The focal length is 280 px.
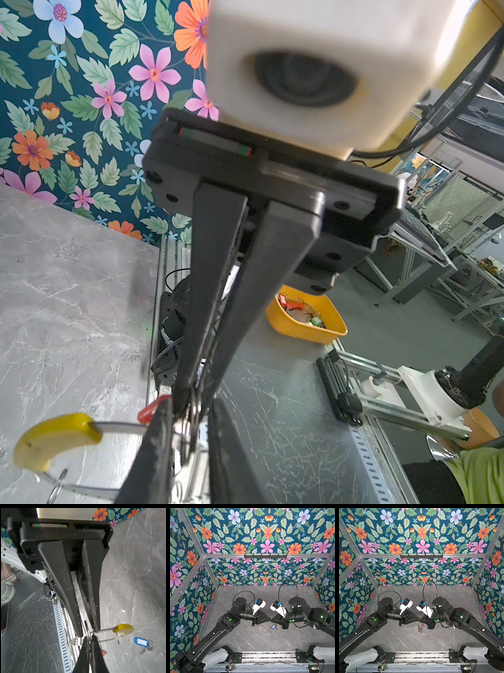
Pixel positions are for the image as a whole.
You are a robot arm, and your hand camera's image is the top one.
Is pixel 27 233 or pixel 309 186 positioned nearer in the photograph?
pixel 309 186

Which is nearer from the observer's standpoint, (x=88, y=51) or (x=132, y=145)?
(x=88, y=51)

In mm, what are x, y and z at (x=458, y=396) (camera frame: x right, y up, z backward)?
(525, -356, -871)

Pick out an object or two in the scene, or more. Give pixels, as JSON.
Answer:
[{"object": "red tag", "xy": [152, 410]}, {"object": "small split ring", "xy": [192, 421]}]

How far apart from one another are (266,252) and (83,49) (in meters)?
0.636

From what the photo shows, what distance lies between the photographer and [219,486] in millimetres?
63

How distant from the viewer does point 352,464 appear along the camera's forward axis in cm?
60.5

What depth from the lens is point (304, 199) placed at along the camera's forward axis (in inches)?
4.33

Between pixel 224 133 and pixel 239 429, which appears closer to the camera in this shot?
pixel 224 133

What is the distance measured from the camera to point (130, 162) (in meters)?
0.639

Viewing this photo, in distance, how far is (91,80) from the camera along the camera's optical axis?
0.529 meters

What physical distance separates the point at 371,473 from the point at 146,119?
835 mm

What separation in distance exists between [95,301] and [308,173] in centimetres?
49.0

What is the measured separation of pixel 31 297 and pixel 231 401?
1.283 feet

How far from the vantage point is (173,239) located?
2.526 feet

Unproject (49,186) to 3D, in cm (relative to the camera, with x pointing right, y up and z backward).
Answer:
(-50.5, 15.5, -61.9)

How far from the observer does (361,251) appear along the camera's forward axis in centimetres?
13.5

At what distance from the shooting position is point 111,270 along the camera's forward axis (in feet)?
1.826
